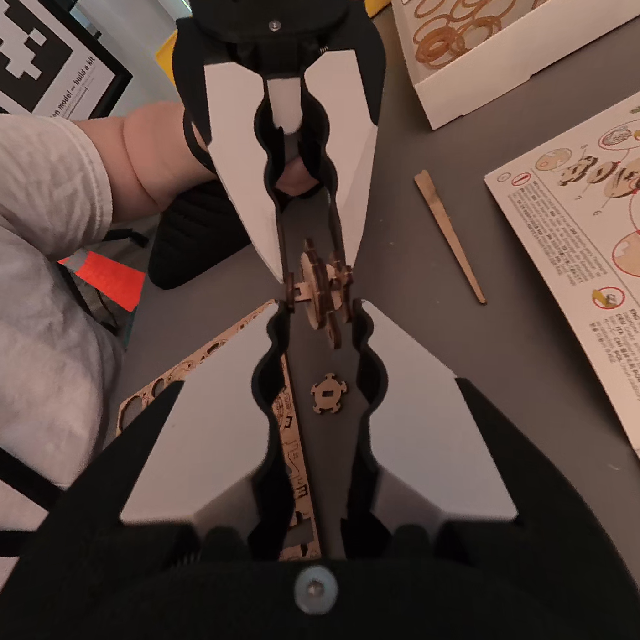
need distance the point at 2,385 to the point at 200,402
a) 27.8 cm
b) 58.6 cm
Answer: a)
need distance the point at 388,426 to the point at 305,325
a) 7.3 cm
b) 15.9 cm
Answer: b)
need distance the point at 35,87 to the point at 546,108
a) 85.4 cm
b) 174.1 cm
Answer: a)
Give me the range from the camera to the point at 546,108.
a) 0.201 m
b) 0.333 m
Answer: a)
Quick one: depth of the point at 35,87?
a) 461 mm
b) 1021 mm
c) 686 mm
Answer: c)
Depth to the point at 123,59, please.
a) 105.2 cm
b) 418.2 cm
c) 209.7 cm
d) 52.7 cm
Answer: c)
